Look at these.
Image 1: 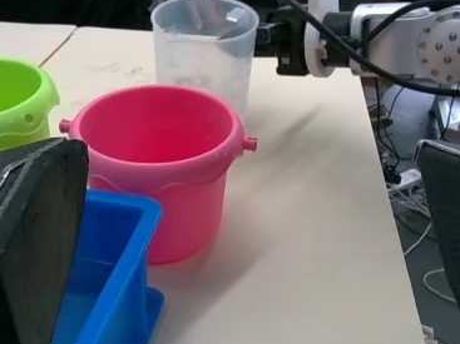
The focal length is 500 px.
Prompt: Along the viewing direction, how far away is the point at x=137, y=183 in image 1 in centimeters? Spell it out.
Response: twenty-eight centimetres

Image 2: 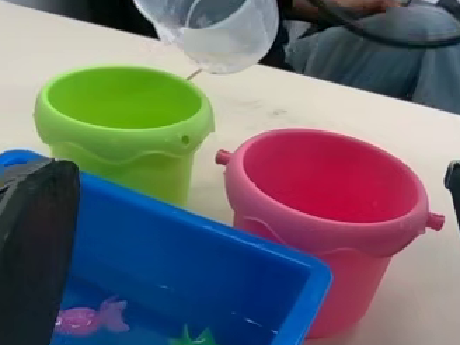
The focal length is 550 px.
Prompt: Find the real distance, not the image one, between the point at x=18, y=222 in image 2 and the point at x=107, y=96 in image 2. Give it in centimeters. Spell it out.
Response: thirty-five centimetres

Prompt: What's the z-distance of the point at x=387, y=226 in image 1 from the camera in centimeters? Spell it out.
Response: thirty-eight centimetres

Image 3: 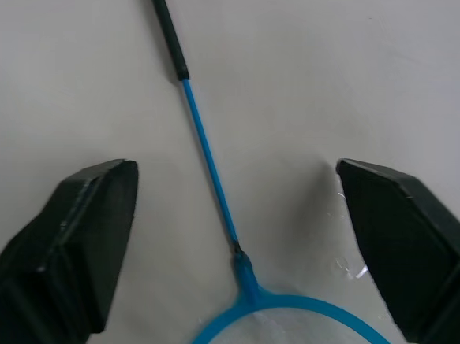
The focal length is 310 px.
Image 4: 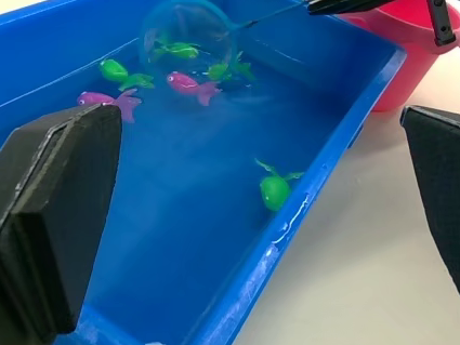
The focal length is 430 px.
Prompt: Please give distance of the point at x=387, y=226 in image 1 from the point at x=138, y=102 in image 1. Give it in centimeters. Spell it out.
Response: twenty-one centimetres

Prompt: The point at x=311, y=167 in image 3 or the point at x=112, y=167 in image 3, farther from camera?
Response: the point at x=311, y=167 in image 3

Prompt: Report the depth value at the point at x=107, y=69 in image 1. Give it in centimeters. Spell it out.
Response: sixty-one centimetres

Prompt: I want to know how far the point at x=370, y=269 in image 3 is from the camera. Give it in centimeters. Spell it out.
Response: eight centimetres

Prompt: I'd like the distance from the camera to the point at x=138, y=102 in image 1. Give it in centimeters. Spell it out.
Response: thirty-six centimetres

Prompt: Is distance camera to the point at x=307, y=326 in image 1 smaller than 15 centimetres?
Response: no

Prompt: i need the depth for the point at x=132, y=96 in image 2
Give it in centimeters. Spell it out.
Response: forty-two centimetres

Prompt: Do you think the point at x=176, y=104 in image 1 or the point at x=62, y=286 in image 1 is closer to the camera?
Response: the point at x=62, y=286 in image 1

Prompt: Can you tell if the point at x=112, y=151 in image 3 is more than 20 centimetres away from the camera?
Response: no

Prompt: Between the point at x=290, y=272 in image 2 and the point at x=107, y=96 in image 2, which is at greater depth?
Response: the point at x=107, y=96 in image 2

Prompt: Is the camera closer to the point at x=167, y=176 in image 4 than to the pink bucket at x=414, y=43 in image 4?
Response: yes

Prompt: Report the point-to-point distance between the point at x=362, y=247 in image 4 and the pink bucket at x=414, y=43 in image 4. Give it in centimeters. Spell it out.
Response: fifteen centimetres

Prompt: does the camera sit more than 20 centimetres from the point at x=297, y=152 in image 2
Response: yes

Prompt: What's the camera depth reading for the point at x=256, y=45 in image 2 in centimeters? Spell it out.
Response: forty centimetres

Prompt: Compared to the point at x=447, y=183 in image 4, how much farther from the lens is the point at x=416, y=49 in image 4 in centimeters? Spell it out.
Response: twenty-three centimetres

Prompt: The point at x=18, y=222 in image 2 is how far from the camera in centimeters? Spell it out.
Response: seven centimetres

